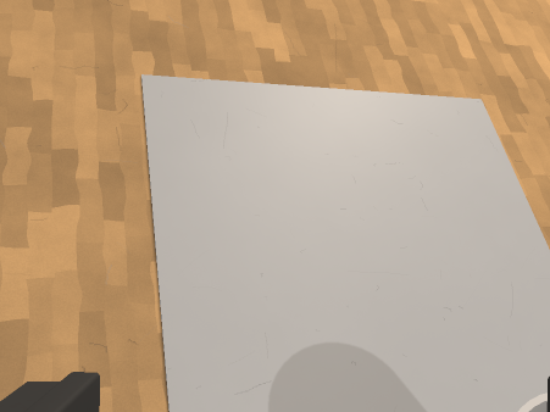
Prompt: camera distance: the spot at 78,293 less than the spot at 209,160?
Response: yes

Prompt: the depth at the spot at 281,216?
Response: 444 millimeters

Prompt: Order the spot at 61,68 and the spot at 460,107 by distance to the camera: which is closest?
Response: the spot at 61,68

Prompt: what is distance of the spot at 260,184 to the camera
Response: 455 millimeters

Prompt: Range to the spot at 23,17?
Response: 494 millimeters

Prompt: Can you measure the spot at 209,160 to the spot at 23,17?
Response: 162 millimeters

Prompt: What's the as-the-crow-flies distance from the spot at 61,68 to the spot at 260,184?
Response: 147 millimeters

